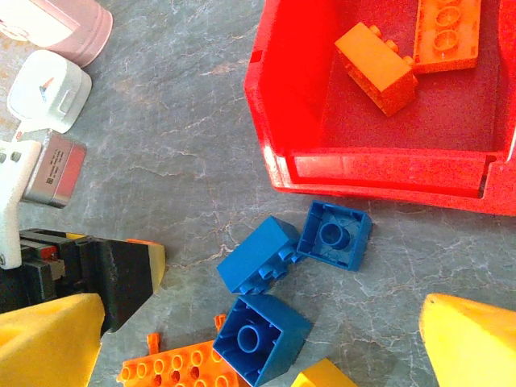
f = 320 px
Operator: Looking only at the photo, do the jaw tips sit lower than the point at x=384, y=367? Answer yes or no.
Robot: no
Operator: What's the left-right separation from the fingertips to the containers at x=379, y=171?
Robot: right: 5.7 centimeters
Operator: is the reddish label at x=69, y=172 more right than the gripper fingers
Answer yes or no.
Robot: no
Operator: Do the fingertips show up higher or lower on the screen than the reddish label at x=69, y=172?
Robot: lower
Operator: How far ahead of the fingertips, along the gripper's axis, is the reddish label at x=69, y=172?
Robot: approximately 10.6 centimeters
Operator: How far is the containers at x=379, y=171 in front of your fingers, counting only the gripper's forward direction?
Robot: approximately 7.3 centimeters
